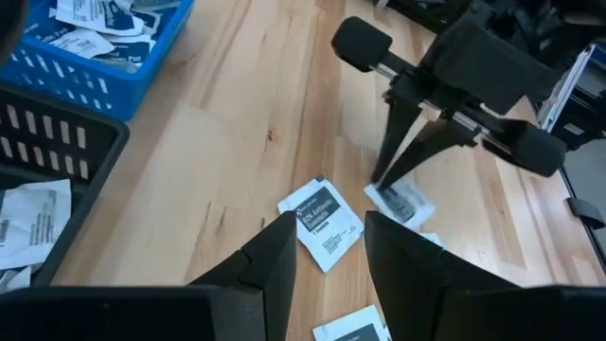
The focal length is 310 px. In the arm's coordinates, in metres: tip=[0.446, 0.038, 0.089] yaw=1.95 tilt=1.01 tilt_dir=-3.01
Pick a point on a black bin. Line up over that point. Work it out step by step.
Black bin: at (62, 142)
Spot straight below the gripper: (263, 292)
Gap right in the image ≈ -0.116 m
Gap up in the image ≈ 0.049 m
Image right, in the arm's axes = (cos(yaw), sin(yaw)) = (cos(1.95), sin(1.95)) = (-0.370, 0.929)
Image up, in the arm's axes = (-sin(yaw), cos(yaw)) = (-0.929, -0.370)
Move = gap right · image right + gap up · image up = -0.116 · (-0.370, 0.929) + 0.049 · (-0.929, -0.370) = (-0.003, -0.126) m
Goal = tip + move = (0.446, 0.038) + (-0.003, -0.126) = (0.443, -0.088) m
Length of the move = √((-0.003)² + (-0.126)²) = 0.126 m
Lined up before the move (within 0.02 m)? 0.126 ≥ 0.02, so no
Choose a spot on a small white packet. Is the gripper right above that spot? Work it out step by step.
Small white packet: at (329, 224)
Spot straight below the gripper: (263, 292)
Gap right in the image ≈ 0.044 m
Gap up in the image ≈ 0.052 m
Image right, in the arm's axes = (cos(yaw), sin(yaw)) = (cos(1.95), sin(1.95)) = (-0.370, 0.929)
Image up, in the arm's axes = (-sin(yaw), cos(yaw)) = (-0.929, -0.370)
Move = gap right · image right + gap up · image up = 0.044 · (-0.370, 0.929) + 0.052 · (-0.929, -0.370) = (-0.065, 0.022) m
Goal = tip + move = (0.446, 0.038) + (-0.065, 0.022) = (0.381, 0.060) m
Length of the move = √((-0.065)² + 0.022²) = 0.069 m
Lined up (within 0.02 m)? 0.069 ≥ 0.02, so no
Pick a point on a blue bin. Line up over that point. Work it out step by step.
Blue bin: at (44, 69)
Spot straight below the gripper: (263, 292)
Gap right in the image ≈ -0.138 m
Gap up in the image ≈ 0.088 m
Image right, in the arm's axes = (cos(yaw), sin(yaw)) = (cos(1.95), sin(1.95)) = (-0.370, 0.929)
Image up, in the arm's axes = (-sin(yaw), cos(yaw)) = (-0.929, -0.370)
Move = gap right · image right + gap up · image up = -0.138 · (-0.370, 0.929) + 0.088 · (-0.929, -0.370) = (-0.031, -0.161) m
Goal = tip + move = (0.446, 0.038) + (-0.031, -0.161) = (0.415, -0.123) m
Length of the move = √((-0.031)² + (-0.161)²) = 0.164 m
Lined up before the move (within 0.02 m)? 0.164 ≥ 0.02, so no
